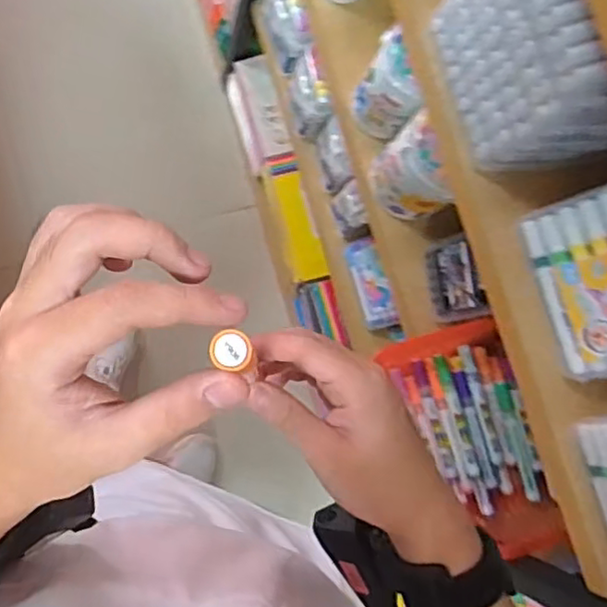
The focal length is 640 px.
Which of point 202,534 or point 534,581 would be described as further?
point 534,581

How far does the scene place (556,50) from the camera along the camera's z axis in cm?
52.3

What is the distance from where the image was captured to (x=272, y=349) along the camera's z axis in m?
0.342

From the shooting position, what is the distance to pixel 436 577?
1.180 ft

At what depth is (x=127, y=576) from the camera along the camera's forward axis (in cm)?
32.4

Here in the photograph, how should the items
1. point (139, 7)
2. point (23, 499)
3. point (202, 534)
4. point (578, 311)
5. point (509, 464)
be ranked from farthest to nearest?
point (139, 7)
point (509, 464)
point (578, 311)
point (202, 534)
point (23, 499)

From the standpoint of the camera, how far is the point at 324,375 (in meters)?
0.344

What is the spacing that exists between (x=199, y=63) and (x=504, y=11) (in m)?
1.015

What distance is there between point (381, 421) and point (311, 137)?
2.653ft

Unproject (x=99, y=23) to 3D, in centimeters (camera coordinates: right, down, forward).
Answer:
(-48.3, -65.8, 143.2)

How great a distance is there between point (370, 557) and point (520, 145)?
1.227 ft

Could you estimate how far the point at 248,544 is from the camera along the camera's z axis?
15.51 inches

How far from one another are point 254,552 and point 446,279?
0.522 m

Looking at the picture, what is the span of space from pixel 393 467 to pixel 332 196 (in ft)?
2.517

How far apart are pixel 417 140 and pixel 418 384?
0.292 meters

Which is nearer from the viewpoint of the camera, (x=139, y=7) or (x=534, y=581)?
(x=534, y=581)

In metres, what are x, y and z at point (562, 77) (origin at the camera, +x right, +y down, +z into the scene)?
(0.179, -0.166, 0.527)

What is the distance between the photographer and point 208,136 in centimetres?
143.0

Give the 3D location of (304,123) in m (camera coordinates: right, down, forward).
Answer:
(-0.010, -0.293, 1.067)

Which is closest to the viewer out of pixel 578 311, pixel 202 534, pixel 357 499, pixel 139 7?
pixel 357 499

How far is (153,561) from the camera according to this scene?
34.4 cm

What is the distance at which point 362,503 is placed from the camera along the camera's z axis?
351mm
